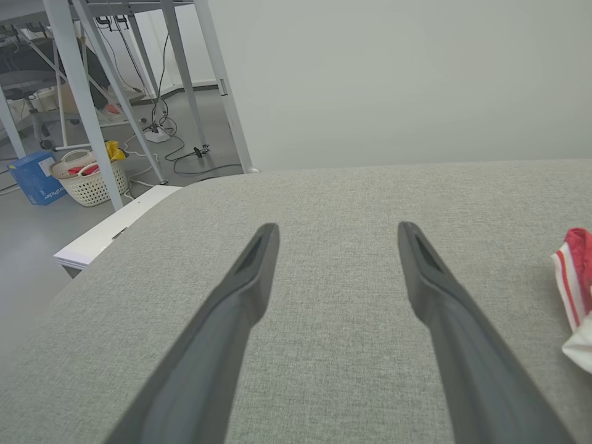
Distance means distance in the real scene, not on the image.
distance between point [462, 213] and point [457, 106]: 35.7 centimetres
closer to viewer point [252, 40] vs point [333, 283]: point [333, 283]
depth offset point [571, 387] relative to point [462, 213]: -13.4 centimetres
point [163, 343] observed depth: 24.2 centimetres
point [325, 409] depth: 17.9 centimetres
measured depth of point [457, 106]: 53.7 centimetres
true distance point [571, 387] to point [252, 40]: 66.2 centimetres
